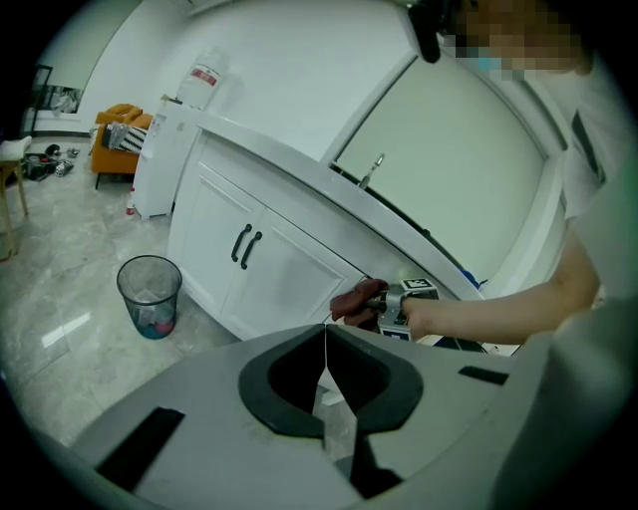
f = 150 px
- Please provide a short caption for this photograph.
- A gripper's view of a person working beside a white counter.
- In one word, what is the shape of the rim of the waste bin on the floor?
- Round
- Quick one: depth of the cloth at (355, 297)?
- approximately 31.6 cm
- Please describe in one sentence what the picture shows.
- A person holds a device gripping a dark reddish cloth in front of a white cabinet with a counter and faucet, while a black waste bin stands on the tiled floor and an orange seat is visible in the background.
- The cabinet at (268, 268) or pixel (351, 241), which one's closer?
- pixel (351, 241)
- Which one's nearer, pixel (314, 267) or pixel (395, 176)?
- pixel (314, 267)
- what's the real distance the cloth at (355, 297) to the cabinet at (268, 268)
- approximately 22.9 cm
